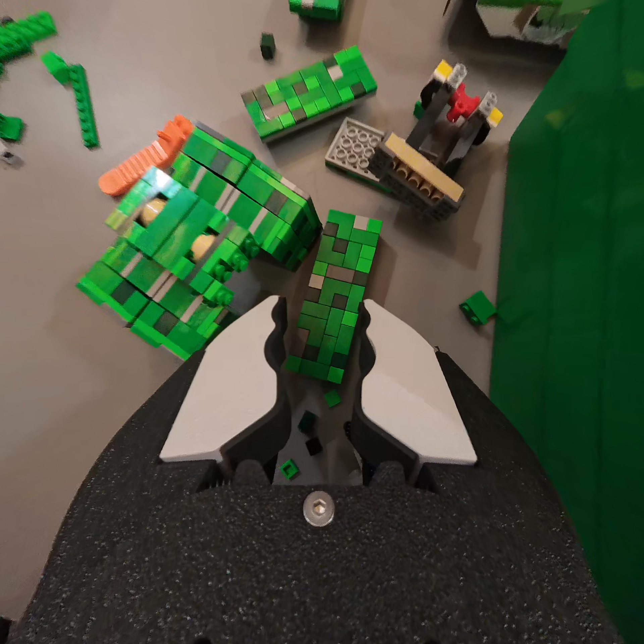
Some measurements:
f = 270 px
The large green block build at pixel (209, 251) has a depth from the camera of 11.0 cm.
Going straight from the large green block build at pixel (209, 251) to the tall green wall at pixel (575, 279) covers 14.1 cm.
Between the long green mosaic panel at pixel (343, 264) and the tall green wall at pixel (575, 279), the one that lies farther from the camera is the long green mosaic panel.
